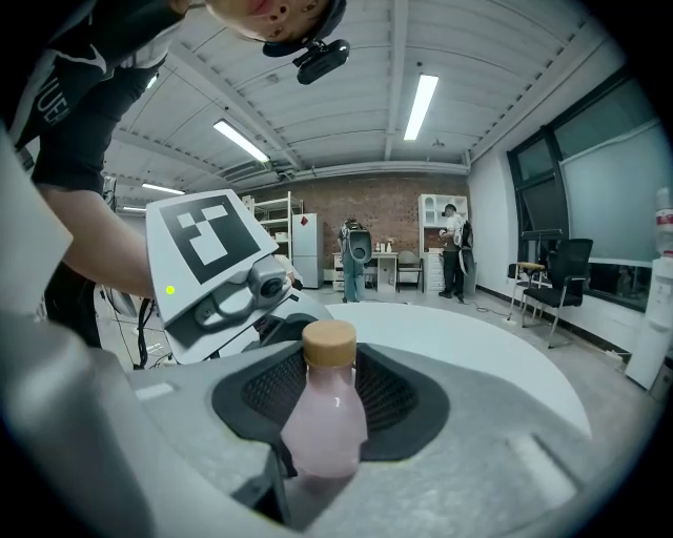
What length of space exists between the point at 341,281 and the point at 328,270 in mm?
757

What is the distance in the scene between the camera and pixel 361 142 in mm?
2538

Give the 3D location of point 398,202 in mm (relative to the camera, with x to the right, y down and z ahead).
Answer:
(1346, -1301, 3098)

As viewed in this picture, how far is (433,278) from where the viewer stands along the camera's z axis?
251.3 cm

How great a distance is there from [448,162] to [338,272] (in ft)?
11.62

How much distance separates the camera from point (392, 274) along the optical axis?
3.02 meters

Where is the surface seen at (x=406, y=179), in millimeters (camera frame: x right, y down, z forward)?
(1548, -1819, 3001)

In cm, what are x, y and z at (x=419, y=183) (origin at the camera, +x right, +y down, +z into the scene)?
(181.5, -172.4, 295.1)

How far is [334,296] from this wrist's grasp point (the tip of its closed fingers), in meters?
2.60

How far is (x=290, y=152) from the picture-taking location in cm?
270.1

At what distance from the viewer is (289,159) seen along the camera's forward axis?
9.126 ft

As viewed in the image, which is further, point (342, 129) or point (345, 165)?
point (345, 165)

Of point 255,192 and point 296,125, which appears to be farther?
point 255,192

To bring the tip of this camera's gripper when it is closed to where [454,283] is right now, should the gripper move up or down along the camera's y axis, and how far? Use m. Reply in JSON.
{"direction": "down", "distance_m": 0.278}

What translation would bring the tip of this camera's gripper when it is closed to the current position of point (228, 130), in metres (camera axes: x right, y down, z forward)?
(-1.400, -1.830, 1.396)

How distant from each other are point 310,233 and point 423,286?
233.1 cm

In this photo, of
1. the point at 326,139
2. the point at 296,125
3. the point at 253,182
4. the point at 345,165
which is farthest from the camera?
the point at 253,182

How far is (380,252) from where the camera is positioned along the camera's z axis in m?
2.98

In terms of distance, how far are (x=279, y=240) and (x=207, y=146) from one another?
2.36 metres

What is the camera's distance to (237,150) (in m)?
2.44

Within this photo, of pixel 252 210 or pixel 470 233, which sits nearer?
pixel 470 233

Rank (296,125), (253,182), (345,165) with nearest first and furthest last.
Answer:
(296,125) → (345,165) → (253,182)

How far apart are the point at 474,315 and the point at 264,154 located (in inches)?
153.10

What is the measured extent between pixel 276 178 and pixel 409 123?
298.4 centimetres

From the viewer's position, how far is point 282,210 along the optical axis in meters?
3.63

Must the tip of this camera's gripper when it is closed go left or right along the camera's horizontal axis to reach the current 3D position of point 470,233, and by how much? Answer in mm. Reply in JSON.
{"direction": "right", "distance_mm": 2237}

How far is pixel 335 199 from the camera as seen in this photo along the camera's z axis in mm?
3372
